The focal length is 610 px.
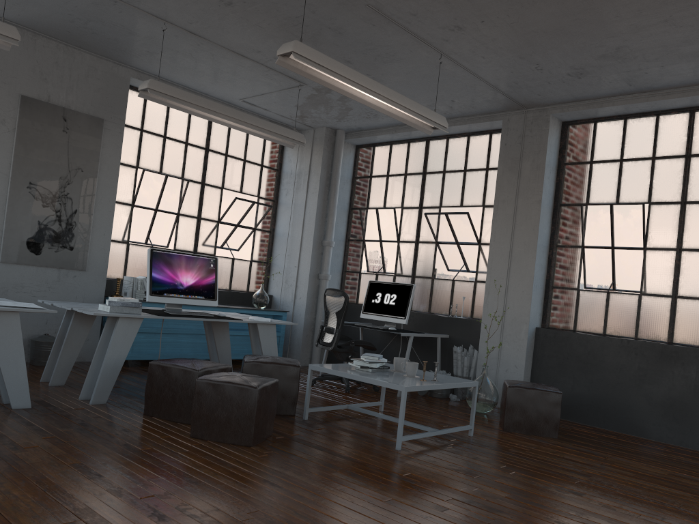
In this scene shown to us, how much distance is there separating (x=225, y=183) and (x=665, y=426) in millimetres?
5848

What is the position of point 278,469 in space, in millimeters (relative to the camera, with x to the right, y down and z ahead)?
(-404, 1091, 3457)

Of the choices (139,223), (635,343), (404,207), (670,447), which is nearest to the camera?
(670,447)

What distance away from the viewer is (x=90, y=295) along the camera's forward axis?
653 centimetres

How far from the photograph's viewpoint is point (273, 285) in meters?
8.65

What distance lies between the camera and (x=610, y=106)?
6000mm

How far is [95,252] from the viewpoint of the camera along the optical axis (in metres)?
6.55

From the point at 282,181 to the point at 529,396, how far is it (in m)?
4.95

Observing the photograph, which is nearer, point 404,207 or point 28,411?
point 28,411

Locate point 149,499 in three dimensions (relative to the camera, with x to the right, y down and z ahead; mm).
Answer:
(-925, 1021, 2805)

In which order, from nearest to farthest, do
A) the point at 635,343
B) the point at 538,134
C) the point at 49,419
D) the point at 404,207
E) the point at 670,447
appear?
the point at 49,419 → the point at 670,447 → the point at 635,343 → the point at 538,134 → the point at 404,207

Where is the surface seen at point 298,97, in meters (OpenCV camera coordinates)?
(-0.55, -1.97, 6.55)

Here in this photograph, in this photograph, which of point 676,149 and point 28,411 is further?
point 676,149

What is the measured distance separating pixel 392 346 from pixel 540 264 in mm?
2214

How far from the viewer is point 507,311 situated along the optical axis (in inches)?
258

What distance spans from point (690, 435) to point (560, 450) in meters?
1.54

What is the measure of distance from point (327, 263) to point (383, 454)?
4456 mm

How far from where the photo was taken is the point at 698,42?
15.3 feet

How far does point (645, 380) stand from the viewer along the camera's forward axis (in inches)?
225

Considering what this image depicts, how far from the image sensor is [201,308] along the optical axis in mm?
7077

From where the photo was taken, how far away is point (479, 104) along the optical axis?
6.64 m

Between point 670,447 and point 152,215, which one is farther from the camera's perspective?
point 152,215

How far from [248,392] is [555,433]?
282cm
